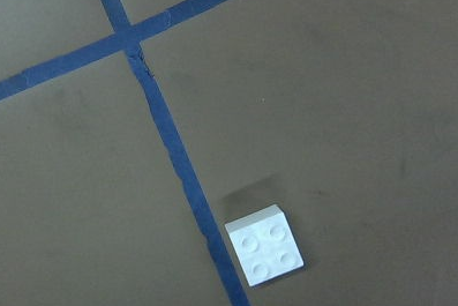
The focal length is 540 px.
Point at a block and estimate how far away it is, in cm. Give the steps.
Pixel: (261, 236)
Endpoints: (252, 214), (277, 276)
Apparent size = sqrt((277 - 252)^2 + (276 - 214)^2) = 67 px
True size: about 3.6 cm
Distance = focal length * true size / apparent size = 540 * 3.6 / 67 = 29.0 cm
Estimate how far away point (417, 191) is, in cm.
30.5
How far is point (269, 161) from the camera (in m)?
0.305
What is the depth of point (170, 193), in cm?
30.8
